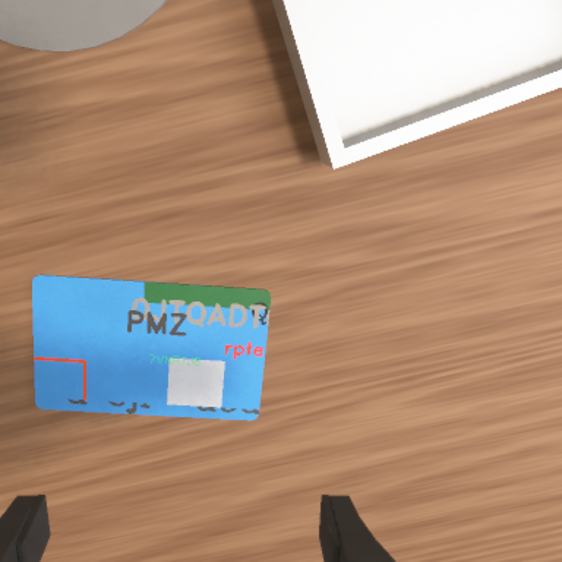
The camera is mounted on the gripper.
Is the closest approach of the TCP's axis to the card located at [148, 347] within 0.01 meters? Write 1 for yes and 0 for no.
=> 0
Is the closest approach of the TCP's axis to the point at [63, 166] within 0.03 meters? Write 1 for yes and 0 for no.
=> 0
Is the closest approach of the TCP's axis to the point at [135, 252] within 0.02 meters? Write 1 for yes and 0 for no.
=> 0
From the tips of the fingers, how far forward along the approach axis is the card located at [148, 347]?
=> Roughly 8.9 centimeters ahead of the tips.
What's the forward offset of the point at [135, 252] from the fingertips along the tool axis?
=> 9.1 centimeters forward.
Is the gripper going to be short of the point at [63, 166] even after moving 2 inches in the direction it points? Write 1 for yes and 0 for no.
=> 1
